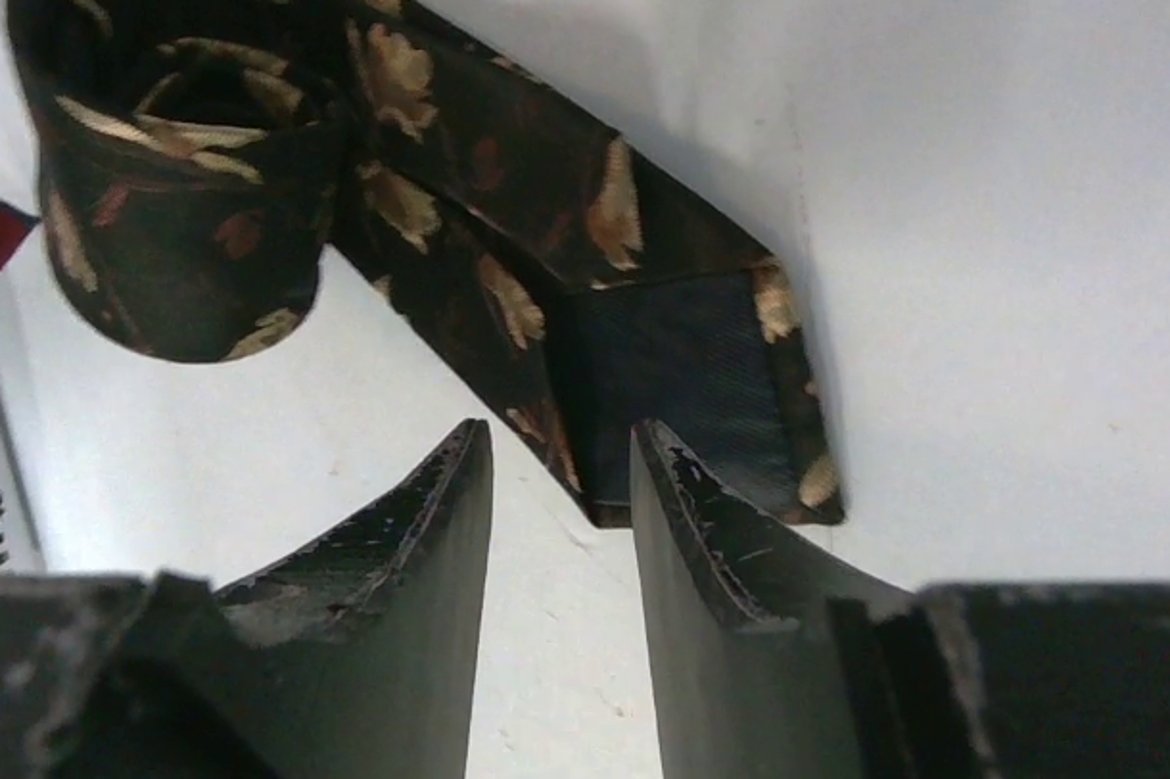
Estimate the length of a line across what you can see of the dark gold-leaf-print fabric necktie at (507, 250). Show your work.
True size ≈ 16.5 cm
Edges: (17, 67), (808, 363)
Size in the image = sqrt((808 - 17)^2 + (363 - 67)^2) = 845 px
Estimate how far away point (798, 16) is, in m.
0.147
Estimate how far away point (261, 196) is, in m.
0.173
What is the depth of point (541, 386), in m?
0.189
